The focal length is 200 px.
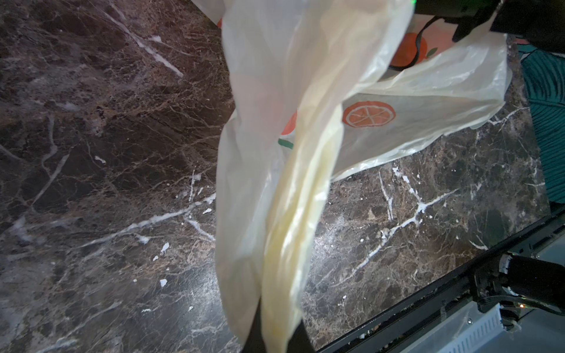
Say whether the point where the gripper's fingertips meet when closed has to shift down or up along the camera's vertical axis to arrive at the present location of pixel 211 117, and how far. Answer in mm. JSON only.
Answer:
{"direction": "up", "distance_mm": 105}

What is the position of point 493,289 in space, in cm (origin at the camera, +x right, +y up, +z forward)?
(36.7, -19.0, 33.6)

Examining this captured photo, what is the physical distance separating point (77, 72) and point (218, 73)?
125mm

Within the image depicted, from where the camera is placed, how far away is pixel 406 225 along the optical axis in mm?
301

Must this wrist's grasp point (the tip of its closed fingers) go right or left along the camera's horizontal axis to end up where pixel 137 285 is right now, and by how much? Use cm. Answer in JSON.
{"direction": "left", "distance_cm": 12.9}

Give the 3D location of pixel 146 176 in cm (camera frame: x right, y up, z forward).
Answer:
(-12.6, -0.5, 19.2)

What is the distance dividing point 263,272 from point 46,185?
21.0 cm

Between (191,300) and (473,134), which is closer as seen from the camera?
(191,300)

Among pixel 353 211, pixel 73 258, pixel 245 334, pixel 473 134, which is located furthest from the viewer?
pixel 473 134

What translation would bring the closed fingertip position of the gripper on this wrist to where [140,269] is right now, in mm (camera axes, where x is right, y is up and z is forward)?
(-127, -36, 89)

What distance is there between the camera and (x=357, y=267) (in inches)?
10.46

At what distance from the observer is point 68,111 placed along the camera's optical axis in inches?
6.90

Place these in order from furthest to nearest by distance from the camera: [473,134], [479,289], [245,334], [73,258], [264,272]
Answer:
1. [473,134]
2. [479,289]
3. [73,258]
4. [245,334]
5. [264,272]

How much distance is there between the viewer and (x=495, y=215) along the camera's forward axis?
380 millimetres

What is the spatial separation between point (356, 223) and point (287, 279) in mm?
223

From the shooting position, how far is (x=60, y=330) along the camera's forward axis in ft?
0.532

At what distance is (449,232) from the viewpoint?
1.091ft

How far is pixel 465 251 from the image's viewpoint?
34.3 cm

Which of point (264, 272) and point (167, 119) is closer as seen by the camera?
point (264, 272)

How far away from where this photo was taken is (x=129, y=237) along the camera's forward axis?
183 millimetres

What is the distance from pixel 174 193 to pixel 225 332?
144 mm

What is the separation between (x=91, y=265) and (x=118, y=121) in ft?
0.404

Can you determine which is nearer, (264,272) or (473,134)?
(264,272)

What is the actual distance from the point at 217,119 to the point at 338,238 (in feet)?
0.668

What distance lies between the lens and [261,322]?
0.065m

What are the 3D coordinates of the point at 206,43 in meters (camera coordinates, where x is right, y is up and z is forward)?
(-0.079, 0.133, 0.221)

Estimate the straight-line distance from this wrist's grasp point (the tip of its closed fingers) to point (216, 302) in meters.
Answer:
0.146
